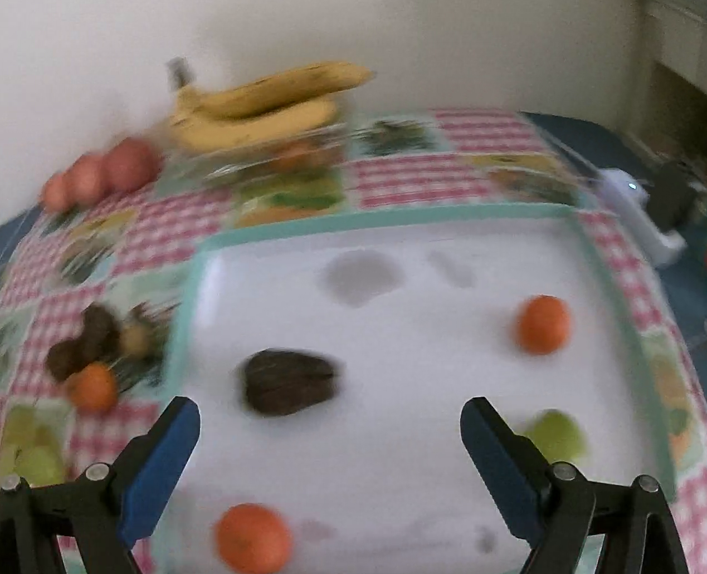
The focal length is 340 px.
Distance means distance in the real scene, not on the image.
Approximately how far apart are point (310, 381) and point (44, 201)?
1.653 ft

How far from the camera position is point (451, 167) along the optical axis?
1.060ft

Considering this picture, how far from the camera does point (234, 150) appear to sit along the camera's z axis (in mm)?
282

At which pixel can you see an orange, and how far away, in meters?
(543, 325), 0.173 meters

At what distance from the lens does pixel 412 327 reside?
0.209 m

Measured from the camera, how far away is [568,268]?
0.745 ft

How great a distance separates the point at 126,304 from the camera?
247 mm

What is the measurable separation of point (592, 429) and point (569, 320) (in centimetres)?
6.9

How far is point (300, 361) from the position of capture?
174mm

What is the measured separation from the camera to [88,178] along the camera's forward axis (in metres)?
0.340

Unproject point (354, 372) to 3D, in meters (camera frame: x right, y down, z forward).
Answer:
(0.001, 0.049, 0.195)

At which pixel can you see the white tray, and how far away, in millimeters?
(385, 218), 235 millimeters

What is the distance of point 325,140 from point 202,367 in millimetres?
219

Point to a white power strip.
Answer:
[635, 214]

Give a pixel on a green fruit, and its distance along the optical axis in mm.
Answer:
(555,435), 133 mm

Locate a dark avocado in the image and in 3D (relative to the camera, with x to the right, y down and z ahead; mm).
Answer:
[289, 382], at (-32, 48, 165)

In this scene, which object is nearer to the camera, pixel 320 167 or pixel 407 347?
pixel 407 347

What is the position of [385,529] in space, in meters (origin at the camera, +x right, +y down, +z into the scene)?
(0.019, 0.122, 0.141)

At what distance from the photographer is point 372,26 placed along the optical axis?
13.11 inches

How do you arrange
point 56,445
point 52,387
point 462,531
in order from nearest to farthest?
point 462,531
point 56,445
point 52,387

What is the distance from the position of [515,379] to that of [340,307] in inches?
4.73

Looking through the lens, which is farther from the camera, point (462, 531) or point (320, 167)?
point (320, 167)
